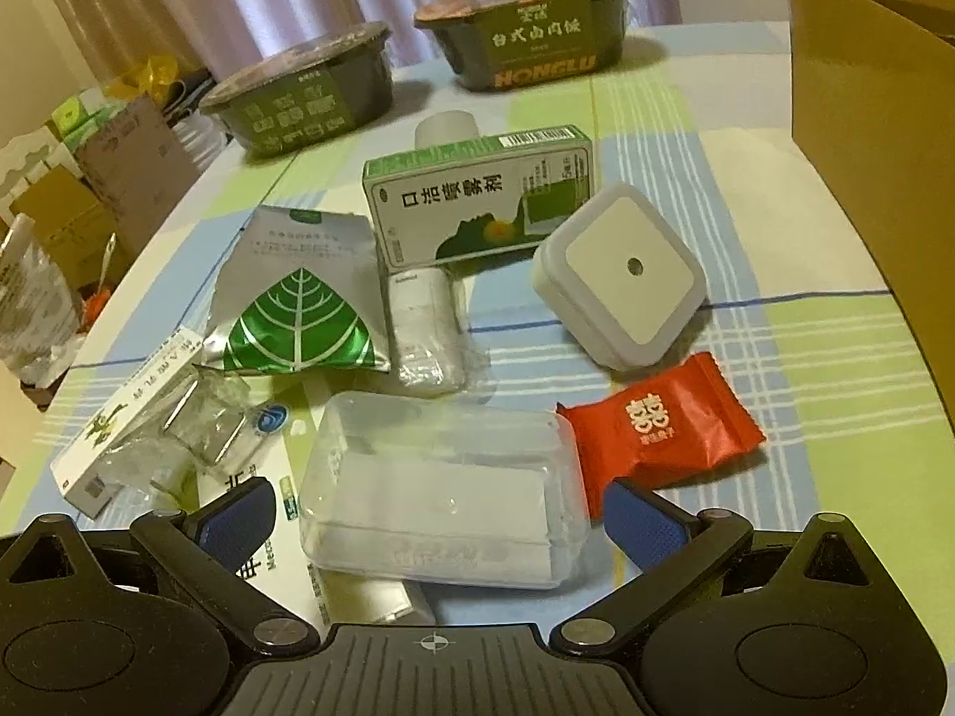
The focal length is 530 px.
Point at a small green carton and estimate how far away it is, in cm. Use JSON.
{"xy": [487, 194], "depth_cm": 24.7}
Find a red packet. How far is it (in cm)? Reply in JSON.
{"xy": [678, 422], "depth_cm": 16.3}
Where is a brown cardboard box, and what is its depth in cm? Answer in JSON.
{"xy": [133, 163], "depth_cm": 102.1}
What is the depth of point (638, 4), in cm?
107.8
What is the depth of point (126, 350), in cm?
35.2
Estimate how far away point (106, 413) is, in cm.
26.3
